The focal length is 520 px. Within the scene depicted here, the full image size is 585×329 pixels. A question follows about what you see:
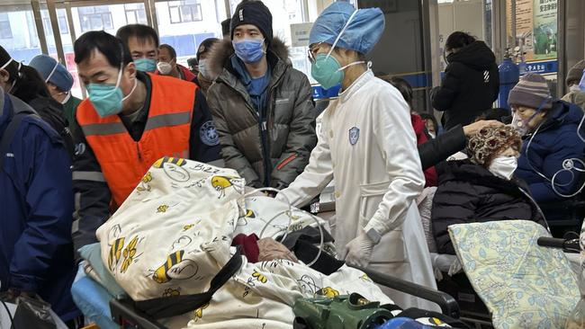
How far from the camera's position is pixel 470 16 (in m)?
7.71

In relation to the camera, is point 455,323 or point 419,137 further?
point 419,137

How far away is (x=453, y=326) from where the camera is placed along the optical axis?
3.89ft

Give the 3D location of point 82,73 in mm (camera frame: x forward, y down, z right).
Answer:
(2010, -356, -820)

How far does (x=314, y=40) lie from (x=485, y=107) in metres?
3.18

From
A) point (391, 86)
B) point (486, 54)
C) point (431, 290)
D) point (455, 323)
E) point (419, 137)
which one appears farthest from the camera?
point (486, 54)

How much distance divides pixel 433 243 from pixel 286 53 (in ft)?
4.15

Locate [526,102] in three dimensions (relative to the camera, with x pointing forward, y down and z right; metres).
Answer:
(3.25, -0.39, 1.48)

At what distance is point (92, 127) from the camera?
2055mm

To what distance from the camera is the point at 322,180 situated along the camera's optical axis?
229 centimetres

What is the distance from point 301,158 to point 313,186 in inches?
12.6

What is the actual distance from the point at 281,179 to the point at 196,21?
4.97m

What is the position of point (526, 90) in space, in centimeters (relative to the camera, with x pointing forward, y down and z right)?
(326, -47, 148)

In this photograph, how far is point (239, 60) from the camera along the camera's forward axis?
107 inches

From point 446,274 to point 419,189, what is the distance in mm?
850

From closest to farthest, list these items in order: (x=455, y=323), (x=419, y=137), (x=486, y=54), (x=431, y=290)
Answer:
(x=455, y=323) < (x=431, y=290) < (x=419, y=137) < (x=486, y=54)

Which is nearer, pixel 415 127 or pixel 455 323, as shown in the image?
pixel 455 323

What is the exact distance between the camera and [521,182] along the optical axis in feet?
9.18

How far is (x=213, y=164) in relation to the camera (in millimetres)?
2178

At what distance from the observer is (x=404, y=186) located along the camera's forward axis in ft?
6.08

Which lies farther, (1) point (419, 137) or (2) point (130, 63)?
(1) point (419, 137)

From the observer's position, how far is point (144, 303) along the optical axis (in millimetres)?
1432

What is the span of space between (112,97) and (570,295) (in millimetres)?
2072
